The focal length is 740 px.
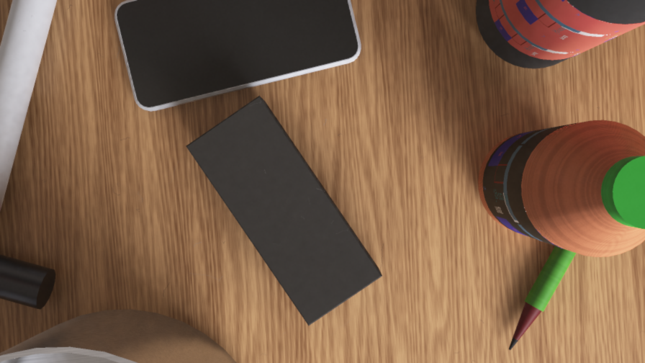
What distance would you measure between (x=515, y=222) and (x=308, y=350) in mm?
164

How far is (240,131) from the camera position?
1.471 ft

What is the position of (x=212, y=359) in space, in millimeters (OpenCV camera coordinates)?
(-67, 108, 452)

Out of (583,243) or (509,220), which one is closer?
(583,243)

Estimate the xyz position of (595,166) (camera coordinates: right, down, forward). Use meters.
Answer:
(0.120, -0.006, 0.326)

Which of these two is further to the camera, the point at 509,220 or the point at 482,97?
the point at 482,97

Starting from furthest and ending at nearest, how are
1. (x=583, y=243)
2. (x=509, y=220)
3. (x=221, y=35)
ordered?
(x=221, y=35)
(x=509, y=220)
(x=583, y=243)

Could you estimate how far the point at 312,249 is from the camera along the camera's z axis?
0.449 metres

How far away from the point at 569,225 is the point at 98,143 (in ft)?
0.990

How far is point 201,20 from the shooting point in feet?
1.564

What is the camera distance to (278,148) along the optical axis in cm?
44.8

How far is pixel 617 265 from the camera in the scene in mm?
485

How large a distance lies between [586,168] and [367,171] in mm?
179

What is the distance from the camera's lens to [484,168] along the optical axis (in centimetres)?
47.1

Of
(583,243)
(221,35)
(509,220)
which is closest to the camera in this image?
(583,243)

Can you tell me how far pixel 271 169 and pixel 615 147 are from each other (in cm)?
20.0

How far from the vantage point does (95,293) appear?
1.605 feet

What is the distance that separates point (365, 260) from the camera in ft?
1.473

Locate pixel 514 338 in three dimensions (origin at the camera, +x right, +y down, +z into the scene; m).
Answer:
(0.123, 0.101, 0.478)

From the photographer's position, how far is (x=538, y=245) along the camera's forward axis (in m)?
0.485

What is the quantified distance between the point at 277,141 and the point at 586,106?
8.00 inches

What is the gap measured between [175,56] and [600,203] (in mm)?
280
